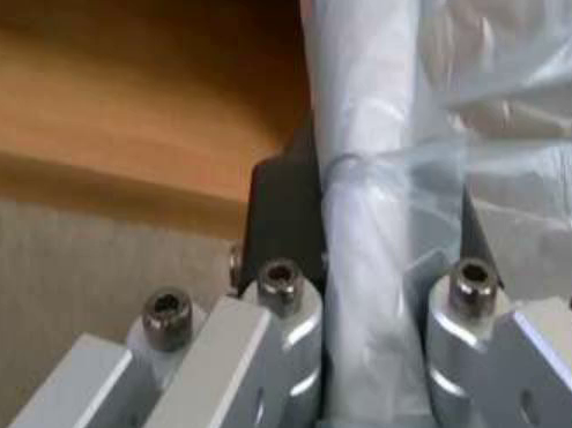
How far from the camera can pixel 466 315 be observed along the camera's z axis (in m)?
0.095

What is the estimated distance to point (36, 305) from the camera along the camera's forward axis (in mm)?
430

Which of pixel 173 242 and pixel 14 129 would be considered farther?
pixel 173 242

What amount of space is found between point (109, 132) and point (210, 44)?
0.128 m

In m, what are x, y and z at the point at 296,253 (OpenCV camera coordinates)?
(0.002, 0.005, 0.110)

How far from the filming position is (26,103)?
417 mm

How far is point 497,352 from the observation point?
0.290 feet

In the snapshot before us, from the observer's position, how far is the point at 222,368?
8.0 centimetres

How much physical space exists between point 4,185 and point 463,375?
417 millimetres

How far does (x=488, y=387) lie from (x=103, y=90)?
41.2cm

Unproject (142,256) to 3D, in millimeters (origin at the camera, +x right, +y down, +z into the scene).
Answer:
(-120, 26, 481)

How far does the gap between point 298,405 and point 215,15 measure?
18.75 inches

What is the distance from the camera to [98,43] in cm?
46.7

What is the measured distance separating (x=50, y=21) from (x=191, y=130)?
132mm

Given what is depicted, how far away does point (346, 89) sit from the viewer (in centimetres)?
11.2

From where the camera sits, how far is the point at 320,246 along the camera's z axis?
11.0cm

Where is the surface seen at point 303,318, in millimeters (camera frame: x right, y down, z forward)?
(3, 13, 96)

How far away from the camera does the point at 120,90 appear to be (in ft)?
1.502

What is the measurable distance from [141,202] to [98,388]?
388mm

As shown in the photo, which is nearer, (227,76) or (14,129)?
(14,129)
